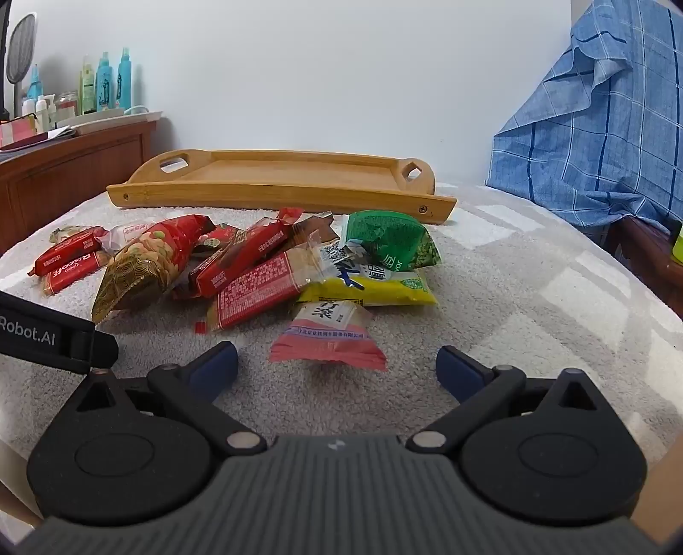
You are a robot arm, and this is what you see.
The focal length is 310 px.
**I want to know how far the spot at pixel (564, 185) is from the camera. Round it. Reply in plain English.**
Seen from the camera, the spot at pixel (564, 185) lies at a depth of 51 cm.

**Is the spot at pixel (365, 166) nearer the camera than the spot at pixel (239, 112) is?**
Yep

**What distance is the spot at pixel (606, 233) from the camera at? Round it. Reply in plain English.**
The depth at the spot at pixel (606, 233) is 52 cm.

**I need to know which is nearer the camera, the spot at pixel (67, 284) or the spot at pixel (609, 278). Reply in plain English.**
Depth-wise, of the spot at pixel (67, 284) and the spot at pixel (609, 278), the nearer is the spot at pixel (67, 284).

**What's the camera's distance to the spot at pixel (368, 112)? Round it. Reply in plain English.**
The depth at the spot at pixel (368, 112) is 65 cm.

